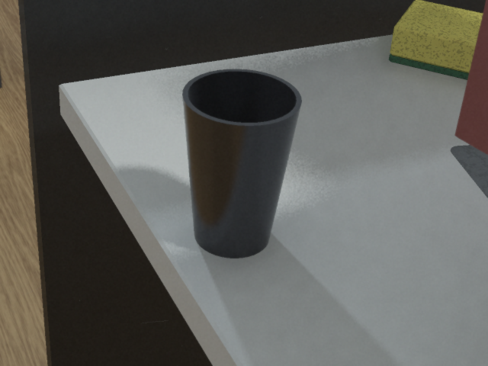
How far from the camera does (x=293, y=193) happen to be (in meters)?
0.576

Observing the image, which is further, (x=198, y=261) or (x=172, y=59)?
(x=172, y=59)

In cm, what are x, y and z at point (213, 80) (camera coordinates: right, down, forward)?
(-1.7, -5.9, 50.2)

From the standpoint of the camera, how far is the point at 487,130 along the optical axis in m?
0.360

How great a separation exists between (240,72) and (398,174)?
0.518 ft

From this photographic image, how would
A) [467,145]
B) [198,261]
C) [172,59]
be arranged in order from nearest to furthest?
[198,261] < [467,145] < [172,59]

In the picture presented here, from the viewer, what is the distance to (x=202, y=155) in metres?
0.475

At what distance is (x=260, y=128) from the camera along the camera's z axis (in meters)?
0.456

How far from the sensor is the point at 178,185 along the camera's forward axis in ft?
1.883

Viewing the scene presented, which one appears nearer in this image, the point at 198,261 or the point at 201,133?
the point at 201,133

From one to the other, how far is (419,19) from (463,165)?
187 mm

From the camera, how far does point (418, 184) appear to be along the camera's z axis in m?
0.594

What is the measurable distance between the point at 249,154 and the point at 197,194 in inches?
1.91

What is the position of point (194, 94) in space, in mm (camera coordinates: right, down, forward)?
(-28, -50, 493)

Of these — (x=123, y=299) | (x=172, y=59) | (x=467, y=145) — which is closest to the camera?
(x=467, y=145)

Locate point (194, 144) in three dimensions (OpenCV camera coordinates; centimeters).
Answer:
(-2.7, -2.1, 47.6)

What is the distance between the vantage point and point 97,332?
0.922 m

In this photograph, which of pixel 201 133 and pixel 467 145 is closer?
pixel 201 133

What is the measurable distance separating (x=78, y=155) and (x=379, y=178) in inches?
12.34

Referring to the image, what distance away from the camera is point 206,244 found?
51.5 centimetres

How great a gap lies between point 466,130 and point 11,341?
113.6 centimetres

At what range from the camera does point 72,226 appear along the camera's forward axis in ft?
2.734

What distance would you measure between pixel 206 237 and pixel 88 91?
21.7 centimetres
